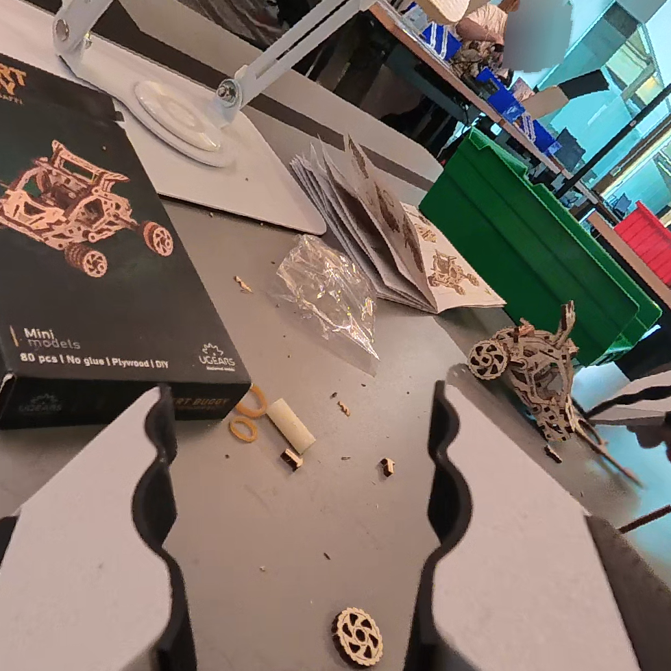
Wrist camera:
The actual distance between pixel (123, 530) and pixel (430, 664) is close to 50 mm.
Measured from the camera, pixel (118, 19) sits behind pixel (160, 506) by 395 mm.
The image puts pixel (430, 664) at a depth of 64 mm.
